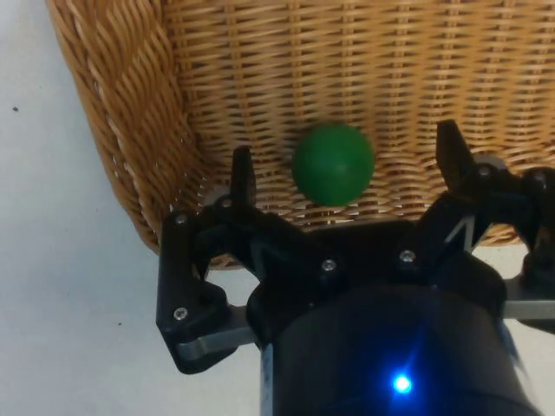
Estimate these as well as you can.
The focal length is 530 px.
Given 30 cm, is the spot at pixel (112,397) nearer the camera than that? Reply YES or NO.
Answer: NO.
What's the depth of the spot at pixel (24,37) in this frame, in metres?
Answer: Looks like 0.269 m.
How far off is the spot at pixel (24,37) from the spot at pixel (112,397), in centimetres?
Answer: Around 32.4 cm.
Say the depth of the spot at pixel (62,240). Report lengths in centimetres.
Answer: Its depth is about 35.5 cm.
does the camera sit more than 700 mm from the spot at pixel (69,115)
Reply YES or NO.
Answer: NO.
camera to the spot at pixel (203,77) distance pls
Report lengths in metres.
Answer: It's roughly 0.274 m from the lens.
